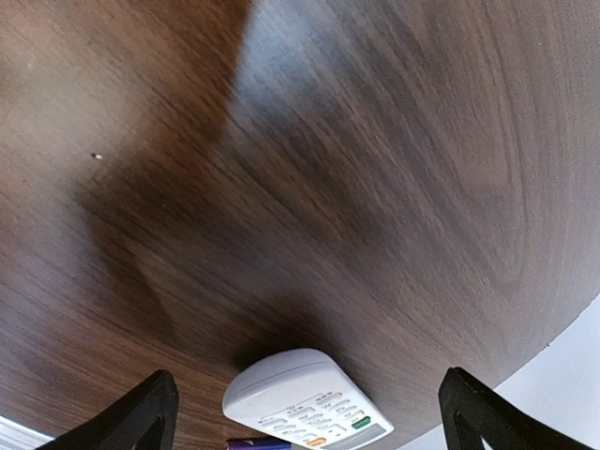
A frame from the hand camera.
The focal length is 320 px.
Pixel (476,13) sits 6.3 centimetres from the camera.
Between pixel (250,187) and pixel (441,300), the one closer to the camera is pixel (250,187).
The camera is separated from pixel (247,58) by 5.9 centimetres.
